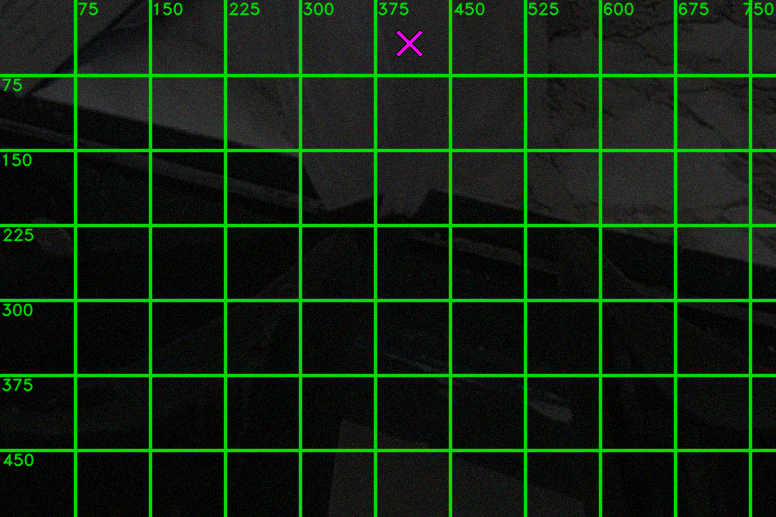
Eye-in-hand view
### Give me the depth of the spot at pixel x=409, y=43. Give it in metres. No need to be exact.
0.18 m

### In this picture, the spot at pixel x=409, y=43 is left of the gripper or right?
Left

